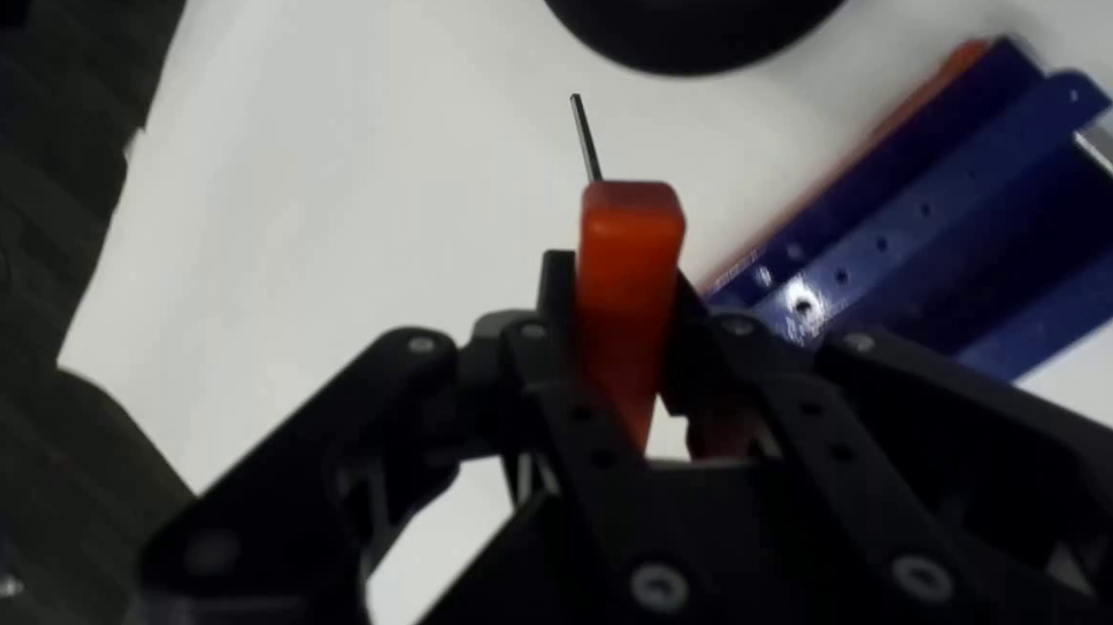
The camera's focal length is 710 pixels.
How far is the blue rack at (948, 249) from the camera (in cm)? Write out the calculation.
Real size ≈ 12.5 cm
Edges: (868, 152), (1044, 359)
Apparent size = √((1044 − 868)² + (359 − 152)²) = 272 px
Distance = focal length × real size / apparent size = 710 × 12.5 / 272 = 32.6 cm
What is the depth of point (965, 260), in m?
0.347
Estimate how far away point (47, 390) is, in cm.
208.1
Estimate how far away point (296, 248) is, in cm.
56.4
